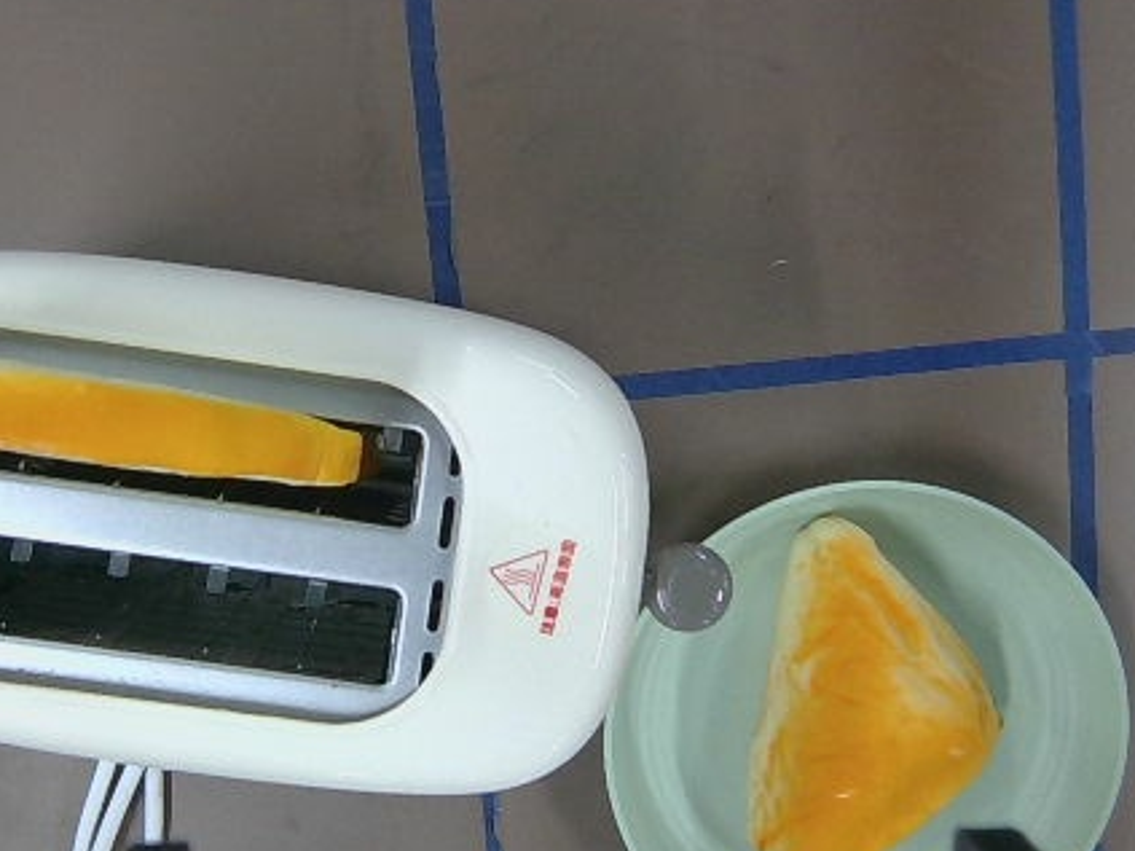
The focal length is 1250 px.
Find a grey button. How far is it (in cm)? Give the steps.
Location: (690, 589)
Endpoints: (688, 543), (688, 632)
Apparent size = 632 - 543 = 89 px
Actual size: about 2.4 cm
Depth = focal length * actual size / apparent size = 1250 * 2.4 / 89 = 33.7 cm
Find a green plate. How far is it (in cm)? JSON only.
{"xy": [685, 812], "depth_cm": 49.2}
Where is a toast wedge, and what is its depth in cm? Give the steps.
Location: (865, 707)
Endpoints: (766, 697), (995, 738)
Apparent size = sqrt((995 - 766)^2 + (738 - 697)^2) = 233 px
Actual size: about 8.3 cm
Depth = focal length * actual size / apparent size = 1250 * 8.3 / 233 = 44.5 cm
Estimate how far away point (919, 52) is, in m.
0.46
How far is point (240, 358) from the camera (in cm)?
31.4
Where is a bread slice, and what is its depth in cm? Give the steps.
Location: (105, 420)
Endpoints: (99, 465), (112, 383)
Apparent size = sqrt((112 - 99)^2 + (465 - 383)^2) = 83 px
Actual size: about 1.6 cm
Depth = focal length * actual size / apparent size = 1250 * 1.6 / 83 = 24.1 cm
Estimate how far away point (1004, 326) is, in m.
0.48
